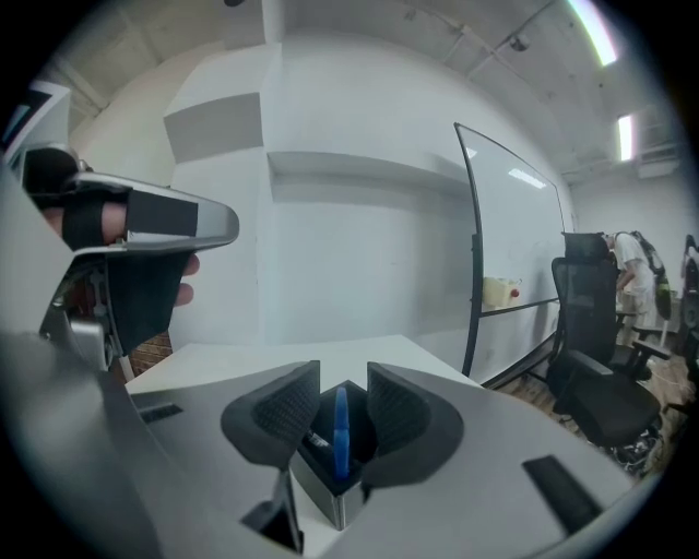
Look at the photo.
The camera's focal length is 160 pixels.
Report the depth value at the spot at (331, 347).
About 19.4 inches.
Estimate how far from the lens the spot at (338, 314) is.
About 29.5 inches.
I want to know how far the spot at (375, 260) is from the spot at (331, 347).
About 17.7 inches.
what depth is the spot at (211, 354) at
About 15.0 inches.
What distance separates the spot at (375, 260) from the camera?
About 30.3 inches.
Depth reading at the spot at (419, 278)?
About 32.6 inches.
